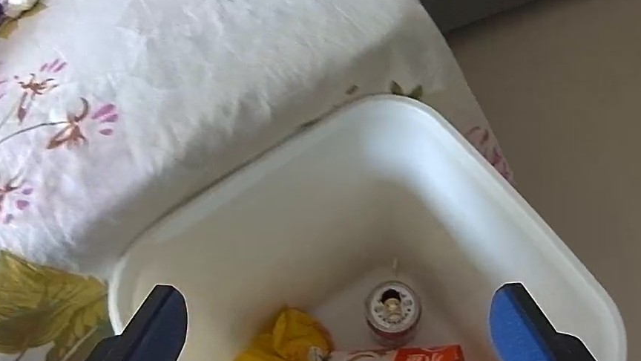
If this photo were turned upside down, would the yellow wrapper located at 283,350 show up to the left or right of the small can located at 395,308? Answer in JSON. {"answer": "right"}
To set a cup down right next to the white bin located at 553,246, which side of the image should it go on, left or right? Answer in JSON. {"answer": "right"}
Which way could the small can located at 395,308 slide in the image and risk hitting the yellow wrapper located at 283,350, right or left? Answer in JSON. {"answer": "left"}
